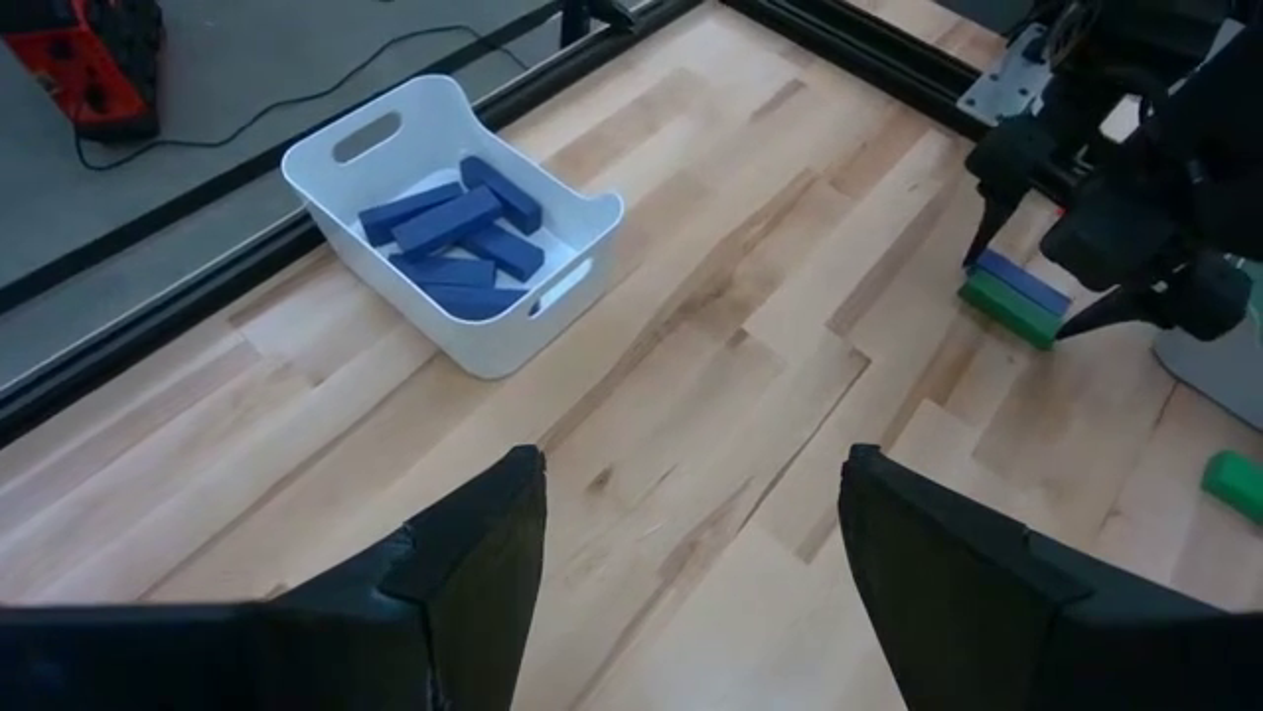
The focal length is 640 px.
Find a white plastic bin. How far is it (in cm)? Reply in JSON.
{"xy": [419, 127], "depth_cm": 46.9}
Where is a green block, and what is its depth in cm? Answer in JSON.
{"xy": [989, 295], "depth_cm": 47.9}
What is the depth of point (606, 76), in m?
0.595
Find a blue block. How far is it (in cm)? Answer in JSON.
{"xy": [523, 214], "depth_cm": 46.8}
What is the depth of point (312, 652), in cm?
4.2
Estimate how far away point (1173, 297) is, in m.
0.386
